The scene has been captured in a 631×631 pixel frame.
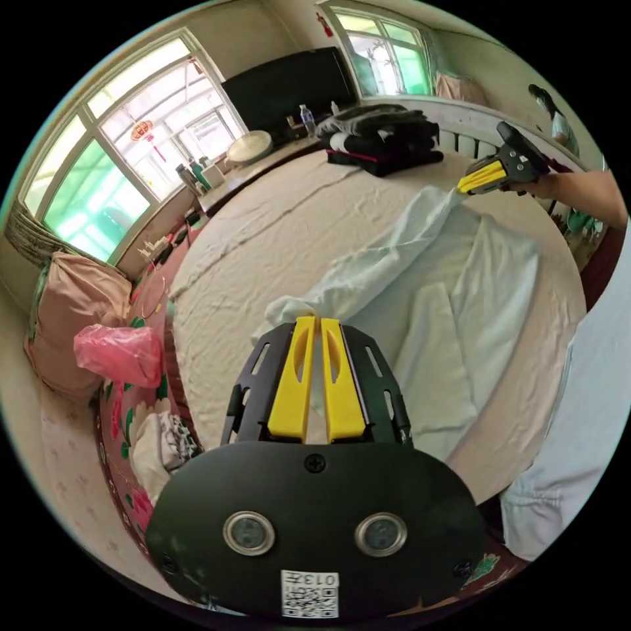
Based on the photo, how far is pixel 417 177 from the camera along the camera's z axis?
41.1 centimetres

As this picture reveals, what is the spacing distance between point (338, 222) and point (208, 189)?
3.979ft

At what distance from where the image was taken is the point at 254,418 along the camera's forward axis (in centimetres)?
6.2

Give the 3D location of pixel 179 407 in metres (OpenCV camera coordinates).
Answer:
(-0.315, 0.197, 0.315)

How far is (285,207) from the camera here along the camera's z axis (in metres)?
0.509

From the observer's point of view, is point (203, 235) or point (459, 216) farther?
point (203, 235)

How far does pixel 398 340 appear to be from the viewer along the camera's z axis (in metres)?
0.246

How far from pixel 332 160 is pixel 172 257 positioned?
1.022 meters

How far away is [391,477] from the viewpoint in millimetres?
40

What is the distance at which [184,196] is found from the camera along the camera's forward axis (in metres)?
1.011

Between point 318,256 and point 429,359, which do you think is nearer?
point 429,359

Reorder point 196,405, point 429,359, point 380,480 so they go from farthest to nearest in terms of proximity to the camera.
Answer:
1. point 196,405
2. point 429,359
3. point 380,480

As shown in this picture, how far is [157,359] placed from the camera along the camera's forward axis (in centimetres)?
50.1

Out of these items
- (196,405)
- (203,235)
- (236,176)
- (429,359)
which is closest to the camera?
(429,359)

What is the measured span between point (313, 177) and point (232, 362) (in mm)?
666

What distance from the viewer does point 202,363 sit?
13.54 inches

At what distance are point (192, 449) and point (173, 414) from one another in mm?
146

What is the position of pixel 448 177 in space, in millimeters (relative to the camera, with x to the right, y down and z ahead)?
(400, -438, 379)

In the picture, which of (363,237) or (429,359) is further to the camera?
(363,237)

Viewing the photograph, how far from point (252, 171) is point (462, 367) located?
124.0cm

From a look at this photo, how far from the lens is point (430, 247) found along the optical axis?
295 mm

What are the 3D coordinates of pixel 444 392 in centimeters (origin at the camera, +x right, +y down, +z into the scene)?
(15.9, 9.1, 19.2)
